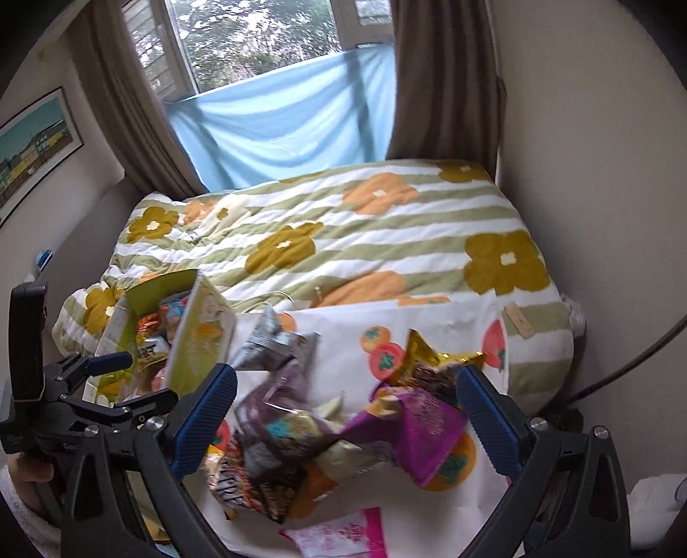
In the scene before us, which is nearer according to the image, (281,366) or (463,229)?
(281,366)

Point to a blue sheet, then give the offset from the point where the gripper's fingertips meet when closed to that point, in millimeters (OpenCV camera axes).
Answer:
(284, 120), offset (-323, -981, 1059)

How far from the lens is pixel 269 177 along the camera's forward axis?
146.1 cm

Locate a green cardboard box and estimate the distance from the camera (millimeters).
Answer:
(202, 326), 357 millimeters

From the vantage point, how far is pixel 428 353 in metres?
0.308

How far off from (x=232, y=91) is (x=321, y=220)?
99.0 cm

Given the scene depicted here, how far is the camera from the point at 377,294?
2.230 ft

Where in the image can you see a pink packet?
(344,537)

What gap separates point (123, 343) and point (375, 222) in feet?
2.661

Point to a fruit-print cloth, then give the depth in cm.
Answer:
(344, 338), 40.5 cm

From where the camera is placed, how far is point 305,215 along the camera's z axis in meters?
0.975

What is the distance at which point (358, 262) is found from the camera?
29.81 inches

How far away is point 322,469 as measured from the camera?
245 mm

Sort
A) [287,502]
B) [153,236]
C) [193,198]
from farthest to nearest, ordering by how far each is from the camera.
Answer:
1. [193,198]
2. [153,236]
3. [287,502]

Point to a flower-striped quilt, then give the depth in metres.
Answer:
[344,231], 0.863 metres

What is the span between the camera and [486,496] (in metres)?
0.205

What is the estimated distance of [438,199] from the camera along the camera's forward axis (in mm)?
876

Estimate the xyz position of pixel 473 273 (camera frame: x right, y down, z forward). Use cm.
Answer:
(34.6, -5.6, 64.4)

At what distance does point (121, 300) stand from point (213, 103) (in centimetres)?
129.5

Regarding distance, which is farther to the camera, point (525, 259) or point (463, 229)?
point (463, 229)

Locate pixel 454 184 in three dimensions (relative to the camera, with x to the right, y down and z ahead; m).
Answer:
(0.436, -0.432, 0.914)

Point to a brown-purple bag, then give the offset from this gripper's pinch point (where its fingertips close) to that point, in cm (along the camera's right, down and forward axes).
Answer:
[278,424], offset (-6.5, 9.2, 10.5)

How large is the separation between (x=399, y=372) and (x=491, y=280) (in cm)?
44.9
